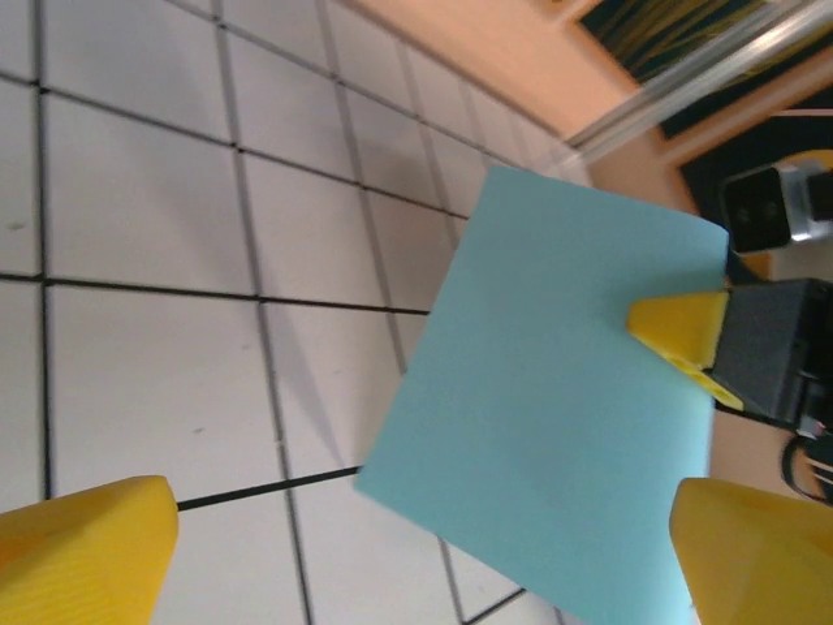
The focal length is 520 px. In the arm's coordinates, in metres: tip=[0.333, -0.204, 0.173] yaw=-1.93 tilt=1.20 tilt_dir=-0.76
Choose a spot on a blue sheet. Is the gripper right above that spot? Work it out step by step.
Blue sheet: at (539, 442)
Going straight down, the gripper lands at: (113, 572)
Offset right in the picture ≈ 0.129 m
Offset up in the picture ≈ 0.056 m
Picture right, in the arm's axes = (cos(yaw), sin(yaw)) = (cos(-1.93), sin(-1.93)) = (-0.352, -0.936)
Picture up, in the arm's axes = (-sin(yaw), cos(yaw)) = (0.936, -0.352)
Move = offset right × picture right + offset up × picture up = 0.129 × (-0.352, -0.936) + 0.056 × (0.936, -0.352) = (0.007, -0.140) m
New position = tip + move = (0.333, -0.204) + (0.007, -0.140) = (0.340, -0.344) m
Distance to move = √(0.007² + (-0.140)²) = 0.140 m
Lined up (within 0.02 m)? 0.140 ≥ 0.02, so no
